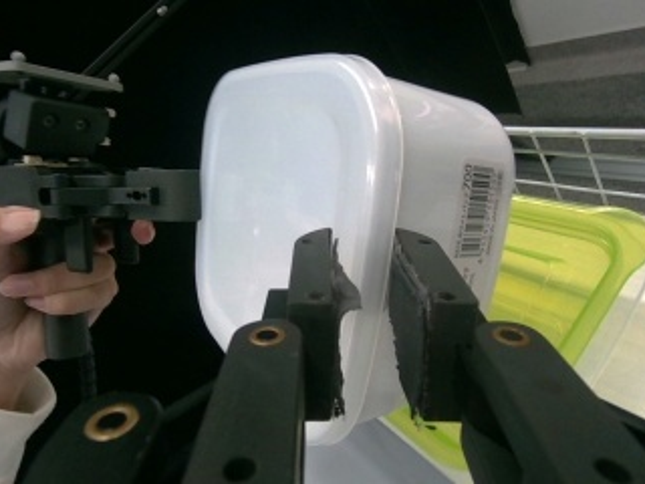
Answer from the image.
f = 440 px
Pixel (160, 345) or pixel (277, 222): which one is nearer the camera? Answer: Pixel (277, 222)
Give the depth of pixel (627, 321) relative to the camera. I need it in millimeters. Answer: 182 millimetres
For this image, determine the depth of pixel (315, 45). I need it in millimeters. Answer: 1231 millimetres
